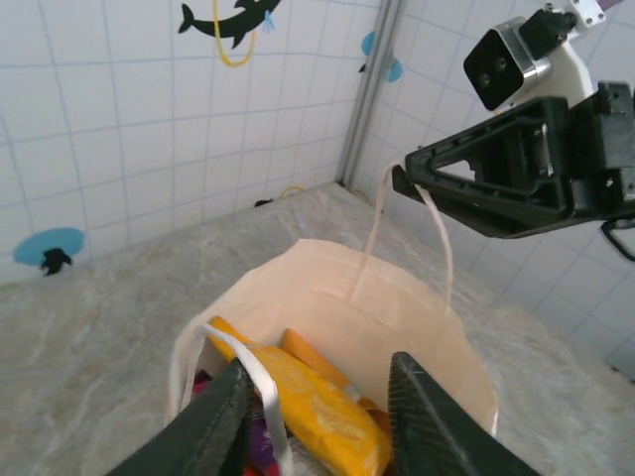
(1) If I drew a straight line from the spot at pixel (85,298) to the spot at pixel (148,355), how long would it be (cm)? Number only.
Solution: 13.4
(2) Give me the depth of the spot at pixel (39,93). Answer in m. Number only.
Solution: 0.444
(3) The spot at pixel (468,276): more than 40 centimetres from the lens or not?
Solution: yep
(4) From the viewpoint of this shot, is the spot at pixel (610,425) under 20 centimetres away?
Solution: nope
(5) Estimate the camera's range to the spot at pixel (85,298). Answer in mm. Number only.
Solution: 529
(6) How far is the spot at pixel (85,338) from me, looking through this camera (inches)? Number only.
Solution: 19.0
